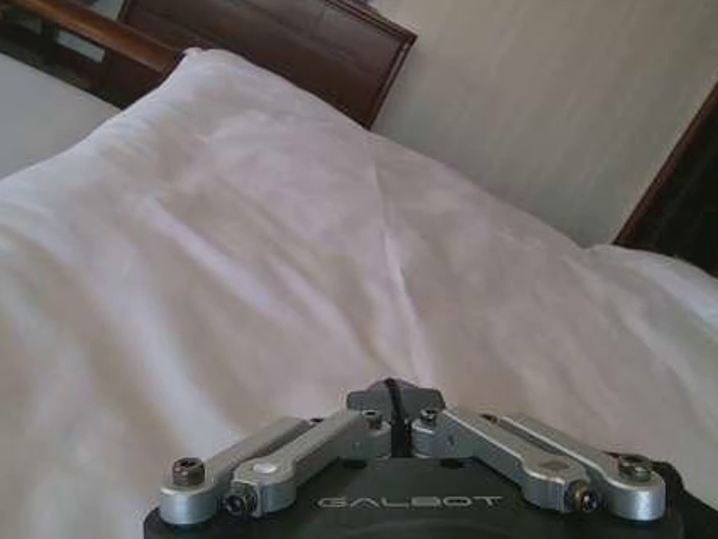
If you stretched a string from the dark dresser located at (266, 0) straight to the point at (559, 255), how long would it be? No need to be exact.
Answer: 2.0 m
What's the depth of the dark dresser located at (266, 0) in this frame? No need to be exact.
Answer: 2.7 m
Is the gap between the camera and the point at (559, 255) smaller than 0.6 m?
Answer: no
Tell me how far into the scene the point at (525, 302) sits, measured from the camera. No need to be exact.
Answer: 0.7 m
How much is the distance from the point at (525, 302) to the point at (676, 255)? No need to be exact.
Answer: 3.2 m
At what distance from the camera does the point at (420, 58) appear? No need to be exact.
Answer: 3.2 m
